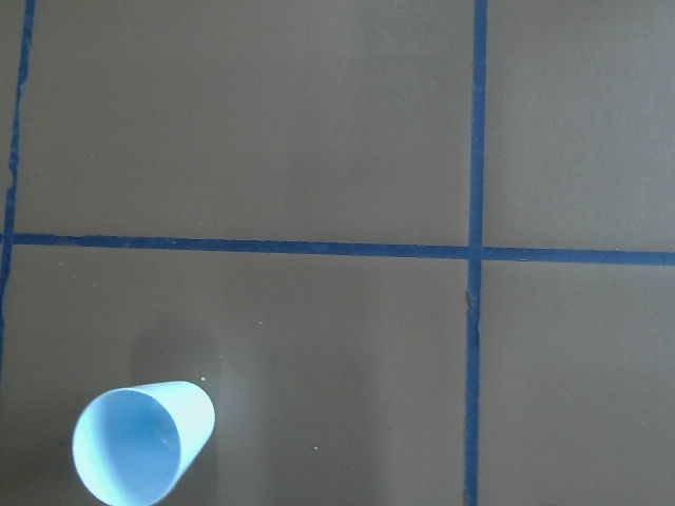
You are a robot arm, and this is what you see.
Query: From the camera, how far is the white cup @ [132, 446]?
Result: 36.6 centimetres
